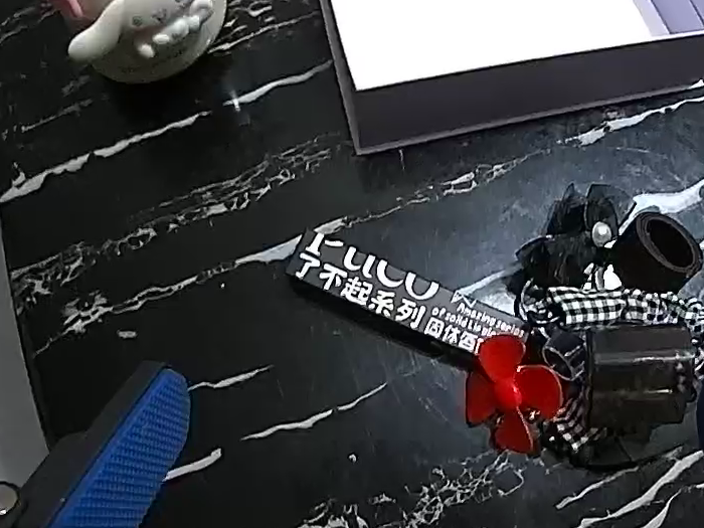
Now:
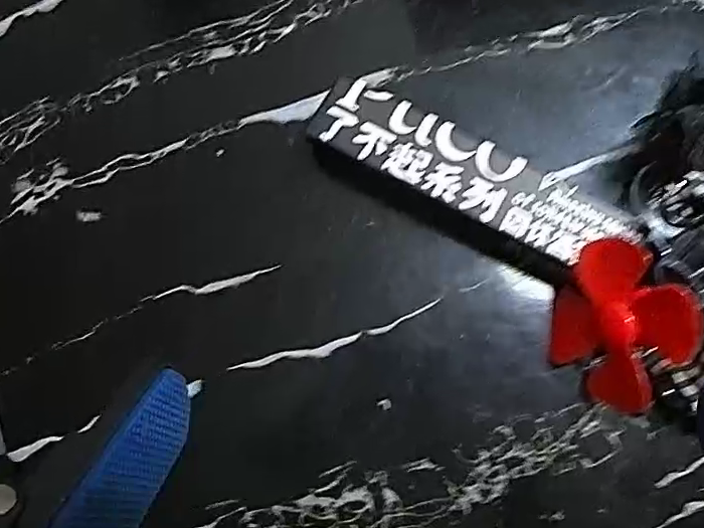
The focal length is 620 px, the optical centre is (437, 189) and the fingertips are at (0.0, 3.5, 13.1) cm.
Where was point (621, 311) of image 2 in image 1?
[510, 384]
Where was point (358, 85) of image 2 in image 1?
[320, 234]
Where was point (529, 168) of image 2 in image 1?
[442, 289]
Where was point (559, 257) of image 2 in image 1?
[467, 350]
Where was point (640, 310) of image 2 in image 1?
[522, 384]
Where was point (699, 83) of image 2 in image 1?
[571, 212]
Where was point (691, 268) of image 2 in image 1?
[562, 351]
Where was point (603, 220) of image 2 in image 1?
[496, 322]
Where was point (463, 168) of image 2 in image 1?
[395, 293]
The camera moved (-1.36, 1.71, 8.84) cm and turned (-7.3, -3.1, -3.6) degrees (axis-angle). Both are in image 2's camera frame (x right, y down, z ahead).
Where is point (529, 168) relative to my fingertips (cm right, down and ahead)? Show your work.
Same point in image 1: (442, 289)
Lens distortion: small
Without the rotation = (442, 289) rotated by (7.3, 3.1, 3.6) degrees = (472, 210)
Parallax in x = 472 - 529 = -57 px
Pixels from centre = 472 - 437 = 35 px
Depth = (focal length · move right - pixels from centre · move ahead) / parallax = (620 · (-1.36) - 35 · 8.84) / (-57) = (-843.2 - 309.4) / (-57) = -1152.6 / (-57) = 20.2 cm
Right of the camera = (x - centre x) · depth / focal length = (529 - 437) · 20.2 / 620 = 3.0 cm
Down from the camera = (y - centre y) · depth / focal length = (168 - 189) · 20.2 / 620 = -0.7 cm
From the fingertips = (right, down, depth) - fingertips = (3.0, -0.7, 20.2) - (0.0, 3.5, 13.1) = (3.0, -4.2, 7.1) cm
Is that point where the fingertips would close? no
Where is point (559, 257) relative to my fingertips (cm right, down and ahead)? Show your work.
Same point in image 1: (467, 350)
Lens distortion: small
Without the rotation = (467, 350) rotated by (7.3, 3.1, 3.6) degrees = (492, 271)
Parallax in x = 492 - 559 = -67 px
Pixels from centre = 492 - 437 = 55 px
Depth = (focal length · move right - pixels from centre · move ahead) / parallax = (620 · (-1.36) - 55 · 8.84) / (-67) = (-843.2 - 486.2) / (-67) = -1329.4 / (-67) = 19.8 cm
Right of the camera = (x - centre x) · depth / focal length = (559 - 437) · 19.8 / 620 = 3.9 cm
Down from the camera = (y - centre y) · depth / focal length = (257 - 189) · 19.8 / 620 = 2.2 cm
From the fingertips = (right, down, depth) - fingertips = (3.9, 2.2, 19.8) - (0.0, 3.5, 13.1) = (3.9, -1.3, 6.7) cm
Is that point where the fingertips would close? no
